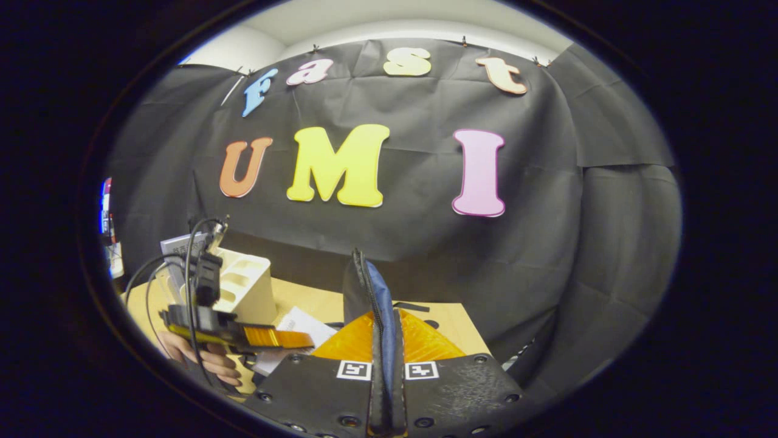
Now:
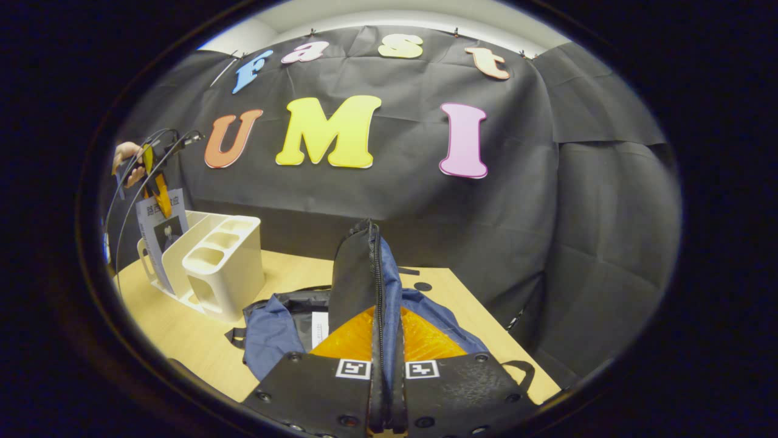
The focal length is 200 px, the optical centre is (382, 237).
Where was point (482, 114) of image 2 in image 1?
[500, 140]
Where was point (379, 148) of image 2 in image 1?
[389, 185]
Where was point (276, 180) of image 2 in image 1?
[288, 215]
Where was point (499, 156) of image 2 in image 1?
[519, 187]
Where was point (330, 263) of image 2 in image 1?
[340, 295]
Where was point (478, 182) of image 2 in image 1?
[494, 220]
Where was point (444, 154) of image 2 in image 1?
[457, 191]
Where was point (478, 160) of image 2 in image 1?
[495, 195]
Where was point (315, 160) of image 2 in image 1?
[324, 197]
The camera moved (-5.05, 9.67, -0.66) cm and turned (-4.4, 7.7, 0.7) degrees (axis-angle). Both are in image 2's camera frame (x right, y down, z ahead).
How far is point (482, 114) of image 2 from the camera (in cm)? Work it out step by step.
In image 1: (500, 140)
Lens distortion: too large to triangulate
Depth by eye ≈ 51.3 cm
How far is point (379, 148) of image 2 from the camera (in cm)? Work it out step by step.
In image 1: (389, 185)
Lens distortion: too large to triangulate
Depth by eye ≈ 58.5 cm
